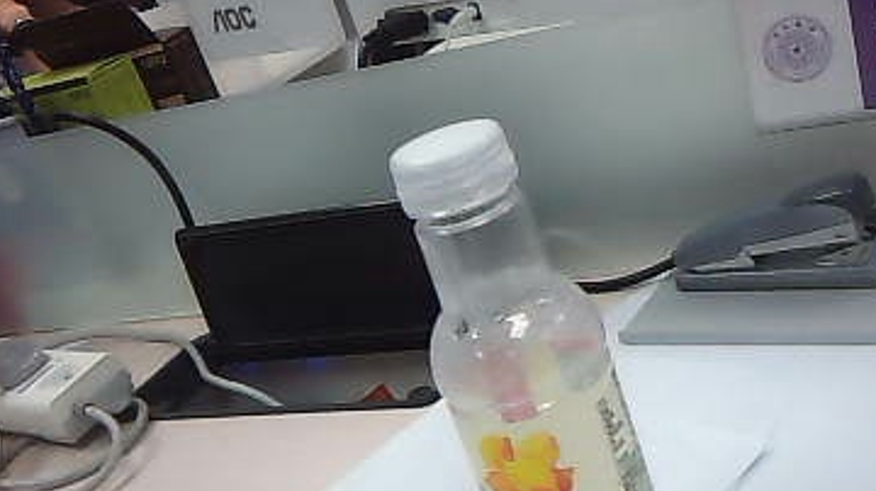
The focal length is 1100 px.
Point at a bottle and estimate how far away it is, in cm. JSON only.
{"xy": [517, 348], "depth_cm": 37.4}
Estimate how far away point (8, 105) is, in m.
1.013
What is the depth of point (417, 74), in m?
0.697
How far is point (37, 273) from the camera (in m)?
0.920
